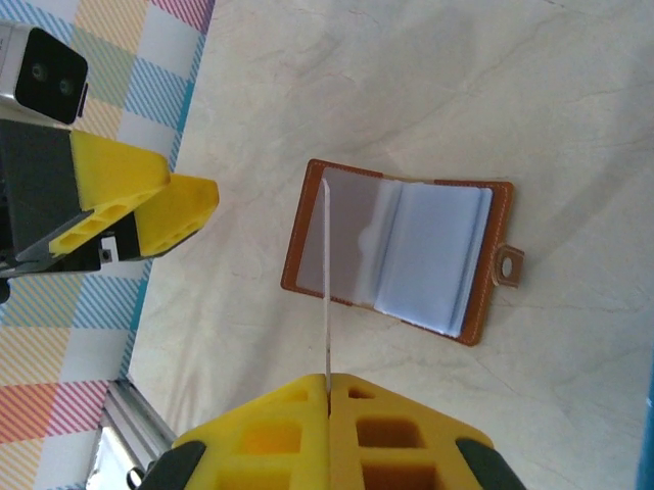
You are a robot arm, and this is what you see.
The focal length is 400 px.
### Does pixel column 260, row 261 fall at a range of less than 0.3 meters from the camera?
no

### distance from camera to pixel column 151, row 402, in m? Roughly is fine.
Pixel column 151, row 402 sits about 0.54 meters away.

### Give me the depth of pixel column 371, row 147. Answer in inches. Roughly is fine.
13 inches.

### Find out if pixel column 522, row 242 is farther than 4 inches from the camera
yes

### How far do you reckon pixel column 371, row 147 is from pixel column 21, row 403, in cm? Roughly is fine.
Approximately 64 centimeters.

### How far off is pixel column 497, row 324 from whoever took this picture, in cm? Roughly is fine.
Pixel column 497, row 324 sits about 24 centimeters away.

